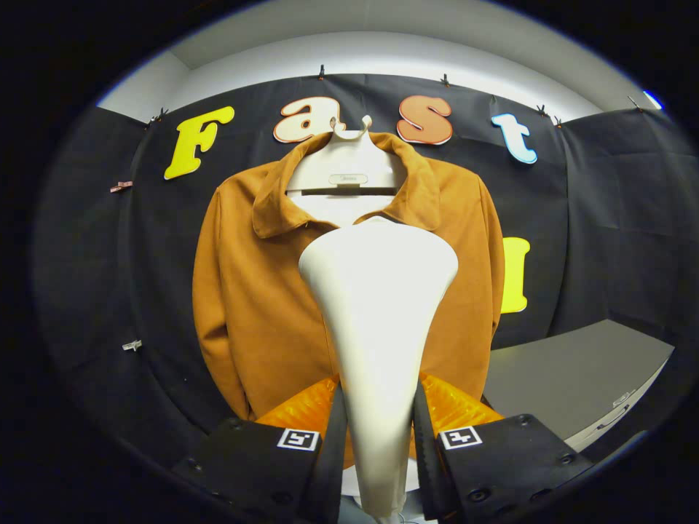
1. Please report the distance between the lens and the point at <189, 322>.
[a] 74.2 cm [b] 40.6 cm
a
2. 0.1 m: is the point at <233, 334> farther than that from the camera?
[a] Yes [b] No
a
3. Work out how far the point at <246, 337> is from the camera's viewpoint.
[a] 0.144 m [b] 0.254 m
b
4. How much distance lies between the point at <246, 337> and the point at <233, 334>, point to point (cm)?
2.1 cm.
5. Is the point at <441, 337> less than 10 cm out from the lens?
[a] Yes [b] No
b
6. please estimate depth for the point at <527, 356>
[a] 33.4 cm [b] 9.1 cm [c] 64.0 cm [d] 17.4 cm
a
